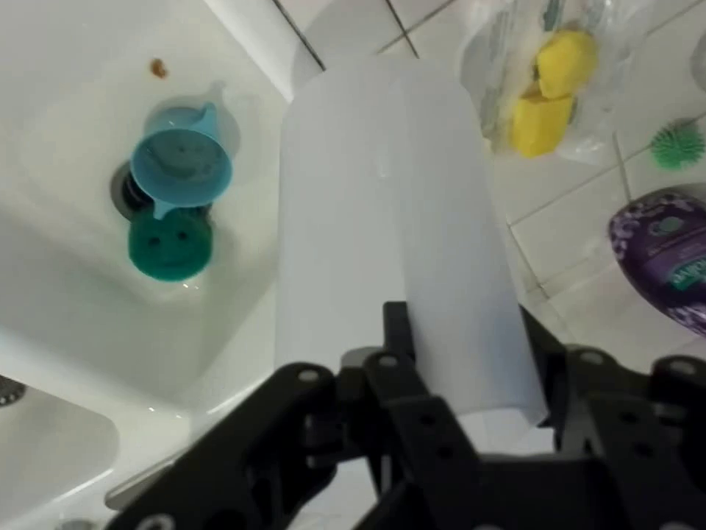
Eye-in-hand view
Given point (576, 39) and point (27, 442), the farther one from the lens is point (27, 442).
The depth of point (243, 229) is 71.5 centimetres.
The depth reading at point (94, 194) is 62.8 centimetres.
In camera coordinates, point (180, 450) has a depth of 66.9 centimetres.
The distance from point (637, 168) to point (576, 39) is 17.8 centimetres.
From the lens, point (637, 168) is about 49.7 centimetres away.
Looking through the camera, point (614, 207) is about 52.8 centimetres away.
